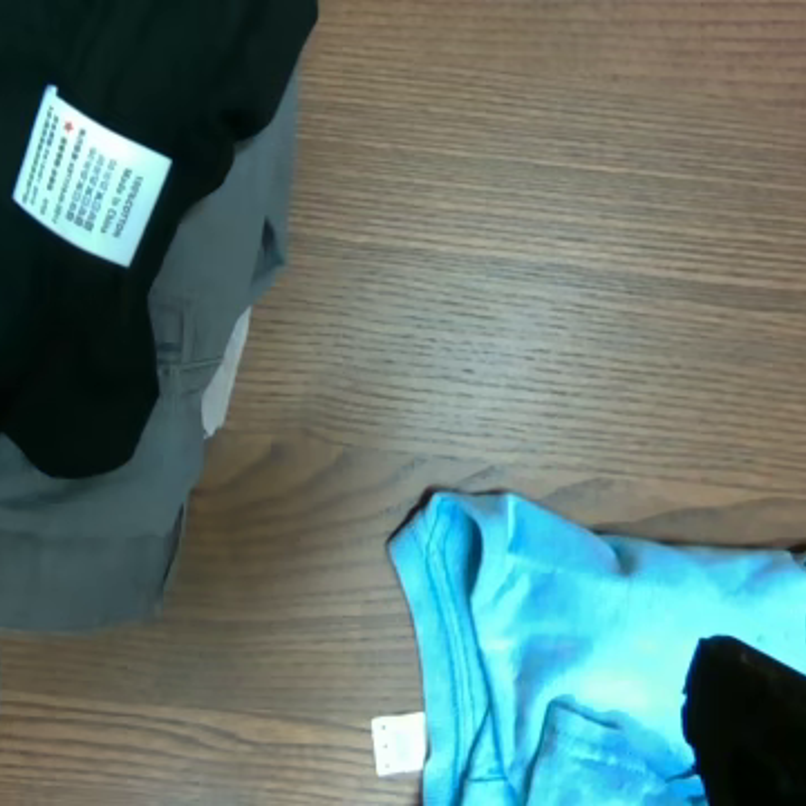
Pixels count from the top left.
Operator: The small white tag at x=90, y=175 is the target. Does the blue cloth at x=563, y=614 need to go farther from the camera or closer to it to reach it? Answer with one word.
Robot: closer
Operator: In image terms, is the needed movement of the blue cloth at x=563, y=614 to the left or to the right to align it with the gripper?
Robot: left
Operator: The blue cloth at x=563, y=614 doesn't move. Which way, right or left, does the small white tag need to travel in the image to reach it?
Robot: right
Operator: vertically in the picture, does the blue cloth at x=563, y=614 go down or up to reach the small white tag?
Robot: up
